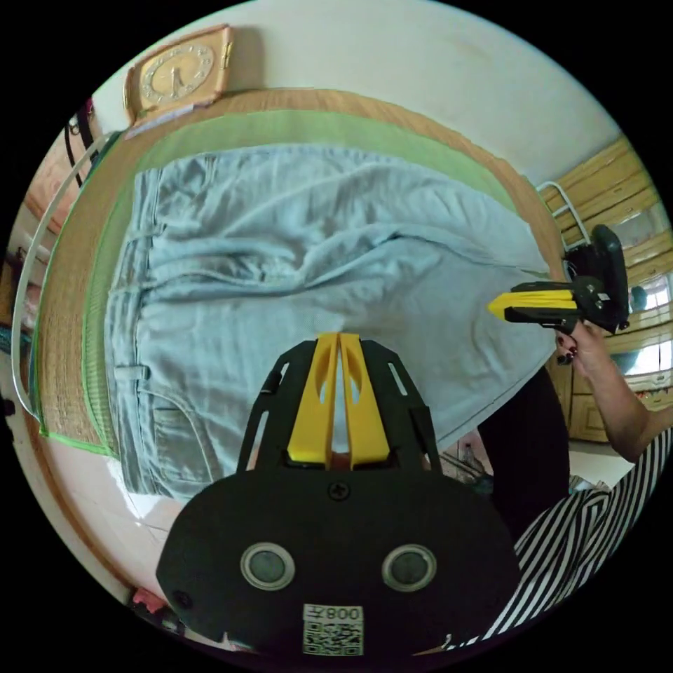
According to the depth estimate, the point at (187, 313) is 20 cm from the camera.
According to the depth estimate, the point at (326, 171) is 29 cm from the camera.
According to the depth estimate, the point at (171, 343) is 19 cm from the camera.
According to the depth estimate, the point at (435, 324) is 30 cm from the camera.
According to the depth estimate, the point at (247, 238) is 24 cm from the camera.
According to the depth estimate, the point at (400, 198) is 33 cm from the camera.
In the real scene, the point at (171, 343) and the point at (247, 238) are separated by 18 cm, point to point.
